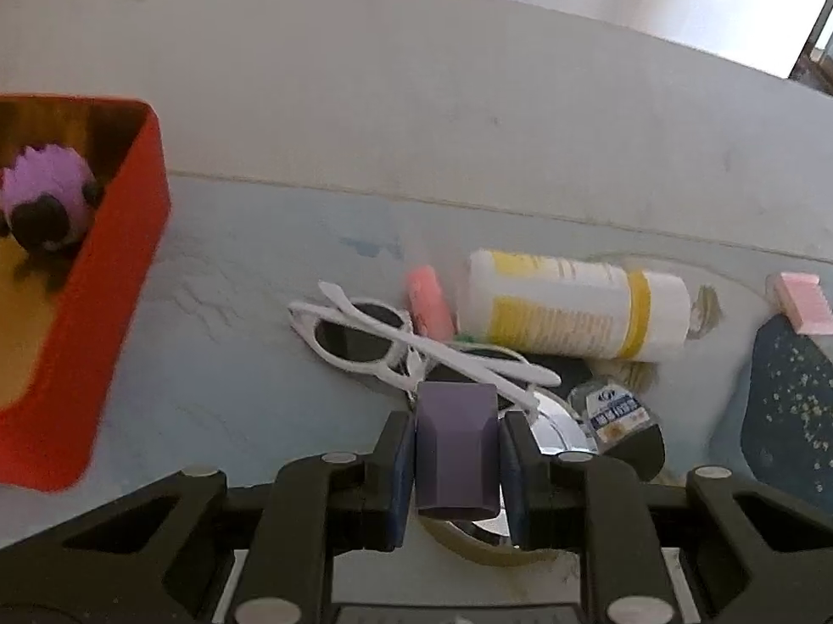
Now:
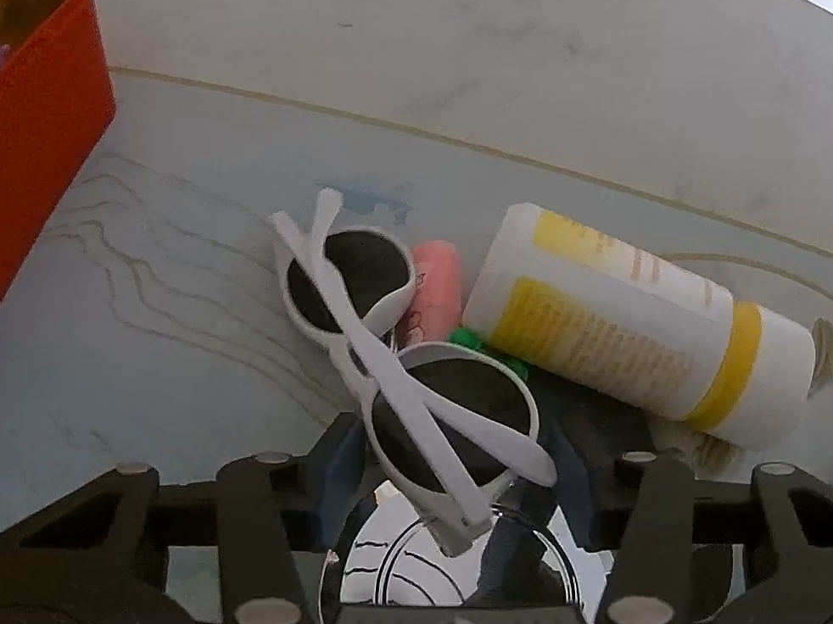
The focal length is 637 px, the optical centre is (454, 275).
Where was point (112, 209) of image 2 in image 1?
[191, 274]
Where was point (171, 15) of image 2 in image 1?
[189, 126]
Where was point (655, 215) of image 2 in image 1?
[570, 233]
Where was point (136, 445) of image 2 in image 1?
[254, 424]
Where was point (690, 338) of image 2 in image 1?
[603, 298]
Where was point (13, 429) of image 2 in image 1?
[156, 431]
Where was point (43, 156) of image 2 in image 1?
[139, 238]
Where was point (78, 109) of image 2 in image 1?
[154, 203]
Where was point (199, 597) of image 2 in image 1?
hidden
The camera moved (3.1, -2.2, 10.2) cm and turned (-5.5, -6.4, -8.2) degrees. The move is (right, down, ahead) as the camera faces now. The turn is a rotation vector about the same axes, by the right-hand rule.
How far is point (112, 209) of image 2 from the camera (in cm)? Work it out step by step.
Same point in image 1: (191, 274)
Lens distortion: too large to triangulate
Estimated depth ~ 20.7 cm
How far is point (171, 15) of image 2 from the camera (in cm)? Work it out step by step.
Same point in image 1: (189, 126)
Lens distortion: too large to triangulate
Estimated depth ~ 27.3 cm
